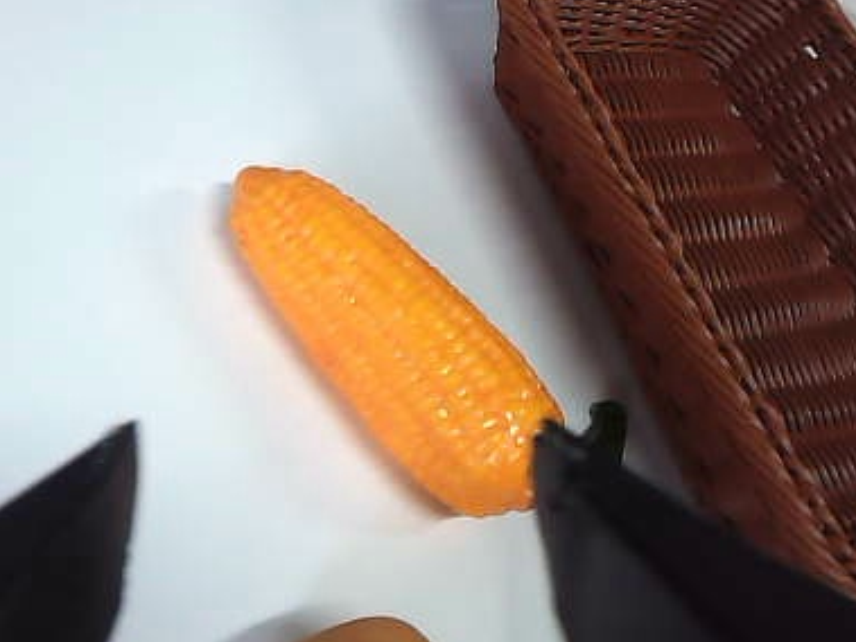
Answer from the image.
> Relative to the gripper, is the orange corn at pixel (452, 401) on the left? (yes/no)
no
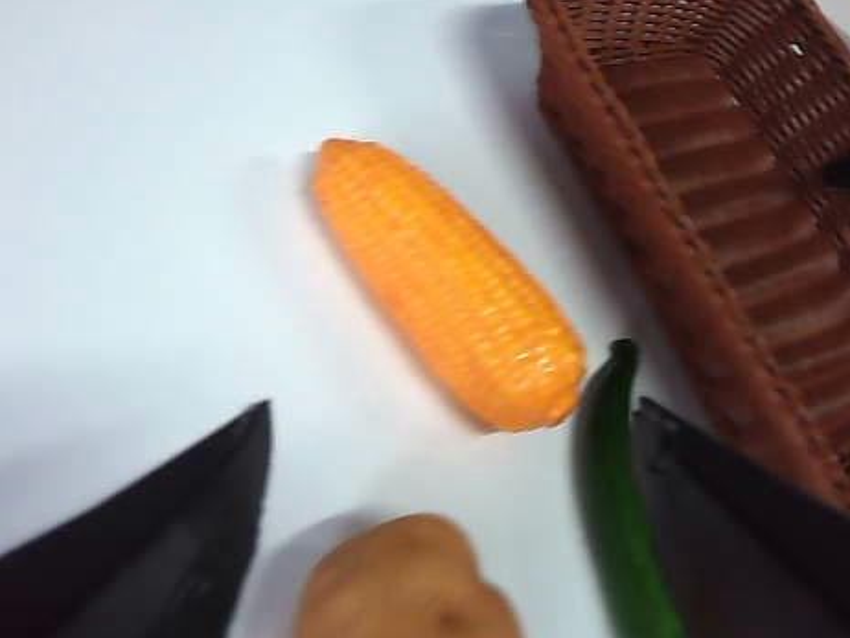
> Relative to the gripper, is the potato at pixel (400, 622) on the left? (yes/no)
yes
